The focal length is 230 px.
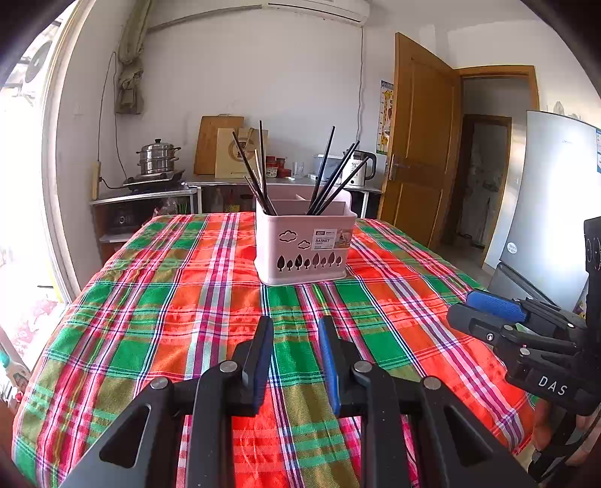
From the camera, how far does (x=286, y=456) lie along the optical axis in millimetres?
132

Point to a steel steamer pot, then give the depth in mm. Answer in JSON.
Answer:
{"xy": [158, 158], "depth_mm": 1097}

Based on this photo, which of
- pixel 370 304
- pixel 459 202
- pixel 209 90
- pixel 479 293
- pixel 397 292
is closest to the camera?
pixel 479 293

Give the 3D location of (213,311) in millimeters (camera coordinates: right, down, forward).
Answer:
(-109, 62, 278)

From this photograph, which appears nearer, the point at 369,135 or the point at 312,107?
the point at 312,107

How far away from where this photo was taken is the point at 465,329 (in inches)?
4.84

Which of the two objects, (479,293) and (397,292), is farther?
(397,292)

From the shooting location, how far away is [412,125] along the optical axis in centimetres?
122.3

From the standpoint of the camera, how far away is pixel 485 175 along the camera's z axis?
104.38 inches

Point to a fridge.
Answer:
(545, 207)

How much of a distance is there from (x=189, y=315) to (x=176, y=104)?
1.70 m

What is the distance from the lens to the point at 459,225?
2.92 metres

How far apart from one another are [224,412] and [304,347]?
0.649ft

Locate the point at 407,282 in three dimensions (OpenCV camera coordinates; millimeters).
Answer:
(199, 35, 386)

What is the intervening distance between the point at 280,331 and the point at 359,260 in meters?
0.25

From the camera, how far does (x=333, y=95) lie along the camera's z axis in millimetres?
1421

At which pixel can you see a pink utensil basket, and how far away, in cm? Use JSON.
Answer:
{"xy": [304, 244], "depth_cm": 34.0}

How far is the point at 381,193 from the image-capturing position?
4.466ft

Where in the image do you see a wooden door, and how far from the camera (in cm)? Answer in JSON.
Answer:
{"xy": [421, 143], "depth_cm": 130.8}

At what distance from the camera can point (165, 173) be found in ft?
3.52

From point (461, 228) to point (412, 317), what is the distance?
11.961 feet
